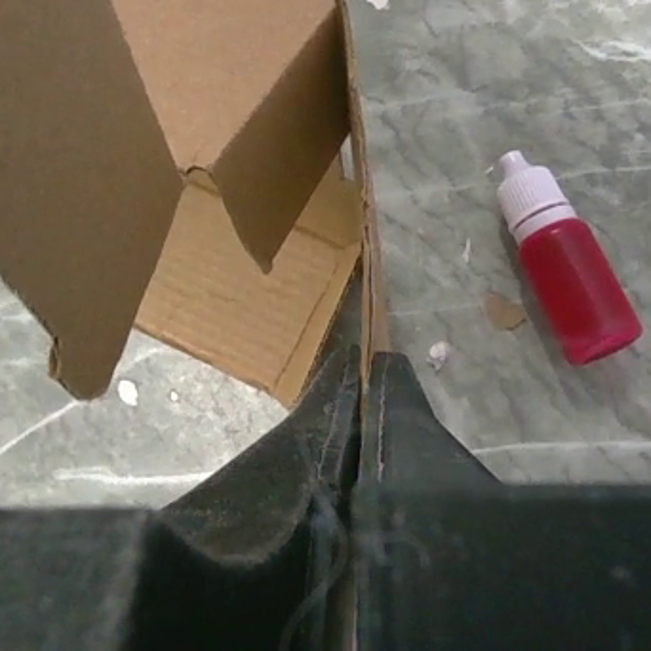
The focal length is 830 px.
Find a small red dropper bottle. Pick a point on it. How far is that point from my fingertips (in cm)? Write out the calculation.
Where the fingertips would meet: at (373, 374), depth ≈ 14.9 cm
Small red dropper bottle: at (572, 278), depth ≈ 20.6 cm
Ahead = object depth - fingertip depth = 20.6 - 14.9 = 5.7 cm
Right of the fingertips ≈ 4.7 cm
Down from the fingertips ≈ -1.7 cm
Total distance = sqrt(ahead^2 + right^2 + down^2) = sqrt(5.7^2 + 4.7^2 + (-1.7)^2) = 7.6 cm
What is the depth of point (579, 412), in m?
0.217
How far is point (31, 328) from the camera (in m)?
0.259
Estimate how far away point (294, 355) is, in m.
0.232
